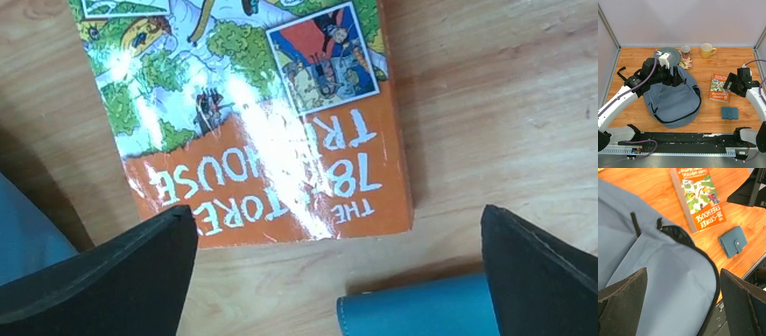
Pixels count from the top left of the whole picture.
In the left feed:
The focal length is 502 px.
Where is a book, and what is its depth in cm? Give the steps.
Pixel: (222, 45)
Edge pixels: (95, 75), (381, 32)
Size in the image = sqrt((381 - 95)^2 + (75 - 32)^2) = 289 px
Real size ≈ 12.8 cm
Depth = focal length * real size / size in the image = 502 * 12.8 / 289 = 22.2 cm
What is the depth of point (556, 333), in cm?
9.5
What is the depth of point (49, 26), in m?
0.256
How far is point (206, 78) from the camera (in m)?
0.218
